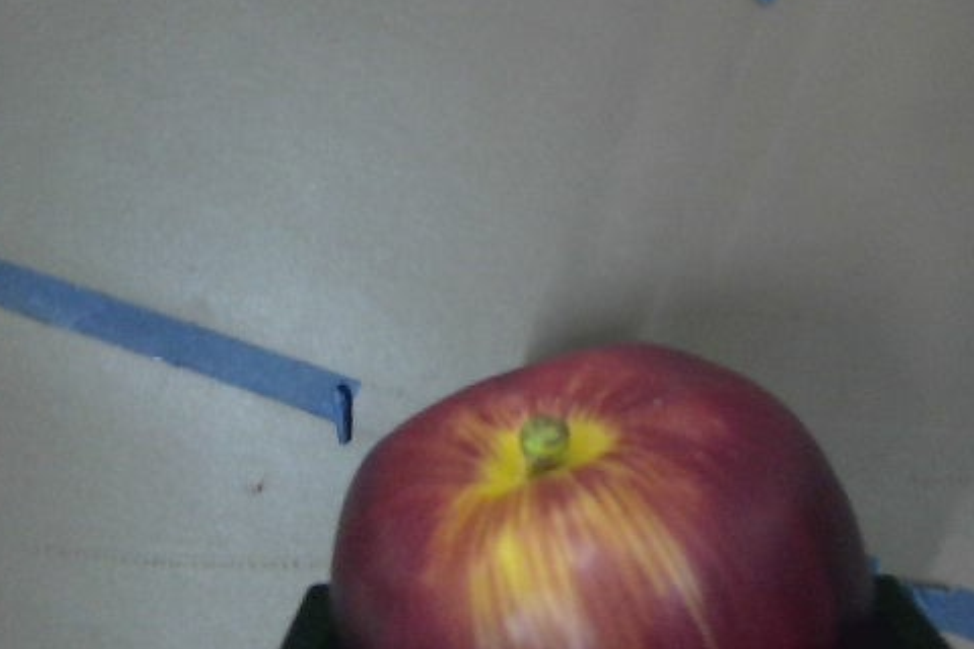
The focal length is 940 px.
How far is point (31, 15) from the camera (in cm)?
16.9
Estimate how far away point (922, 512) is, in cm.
16.8
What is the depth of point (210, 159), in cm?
17.0
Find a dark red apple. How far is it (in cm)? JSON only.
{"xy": [601, 560], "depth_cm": 11.4}
